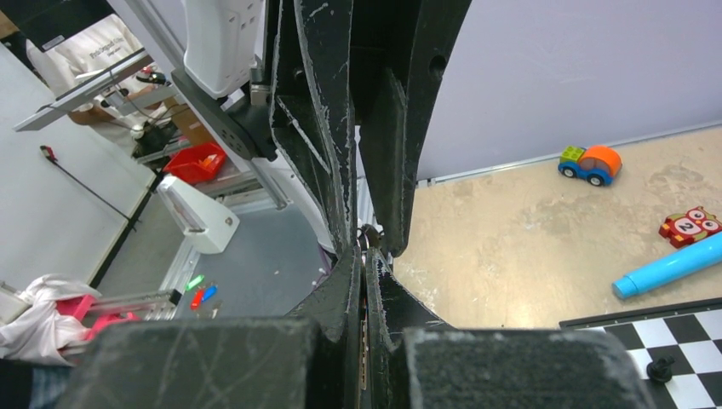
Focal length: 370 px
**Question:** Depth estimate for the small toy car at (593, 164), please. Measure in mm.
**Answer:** about 656 millimetres

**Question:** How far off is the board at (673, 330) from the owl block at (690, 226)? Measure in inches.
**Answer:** about 7.0 inches

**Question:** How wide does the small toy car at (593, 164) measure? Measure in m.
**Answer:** about 0.061 metres

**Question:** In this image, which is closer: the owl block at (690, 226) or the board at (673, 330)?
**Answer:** the board

